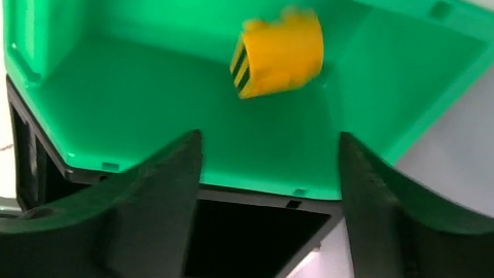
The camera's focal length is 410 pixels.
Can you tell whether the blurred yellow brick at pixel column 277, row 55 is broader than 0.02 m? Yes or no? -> Yes
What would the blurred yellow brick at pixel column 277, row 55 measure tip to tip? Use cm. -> 5.2 cm
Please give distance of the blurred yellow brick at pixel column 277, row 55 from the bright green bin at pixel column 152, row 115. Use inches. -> 2.6 in
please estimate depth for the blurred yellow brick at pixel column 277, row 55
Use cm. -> 20.0 cm
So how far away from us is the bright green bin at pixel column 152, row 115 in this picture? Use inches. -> 7.5 in
